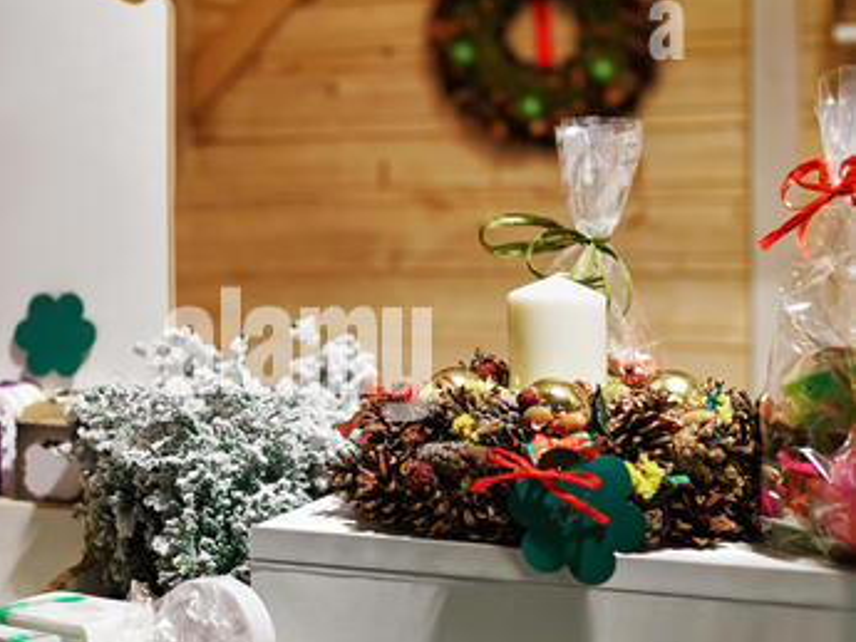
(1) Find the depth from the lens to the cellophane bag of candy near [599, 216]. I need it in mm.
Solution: 1290 millimetres
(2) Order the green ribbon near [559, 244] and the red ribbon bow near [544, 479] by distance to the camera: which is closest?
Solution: the red ribbon bow
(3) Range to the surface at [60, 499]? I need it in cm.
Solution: 155.2 centimetres
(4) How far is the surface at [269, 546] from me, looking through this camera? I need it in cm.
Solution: 120.2 centimetres
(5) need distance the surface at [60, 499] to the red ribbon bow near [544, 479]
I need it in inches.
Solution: 22.5 inches
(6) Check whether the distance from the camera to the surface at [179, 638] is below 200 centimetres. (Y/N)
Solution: Y
